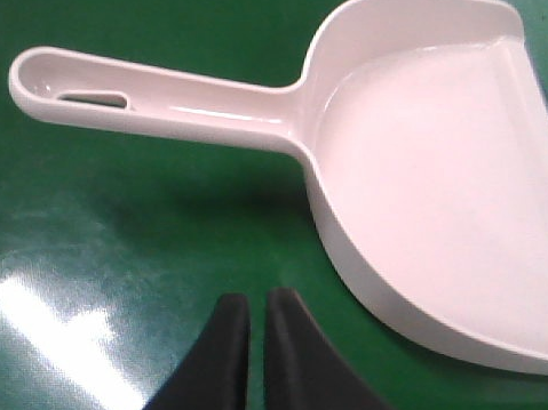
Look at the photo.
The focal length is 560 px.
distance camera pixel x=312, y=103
It's 29.7 centimeters away.
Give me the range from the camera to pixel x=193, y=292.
Maybe 28.2 centimeters.
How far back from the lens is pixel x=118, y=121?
22.1 centimeters.
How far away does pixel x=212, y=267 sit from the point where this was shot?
Somewhere near 28.8 centimeters.
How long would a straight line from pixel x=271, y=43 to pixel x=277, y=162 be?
Approximately 9.6 centimeters.
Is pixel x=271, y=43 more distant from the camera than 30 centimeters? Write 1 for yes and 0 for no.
1
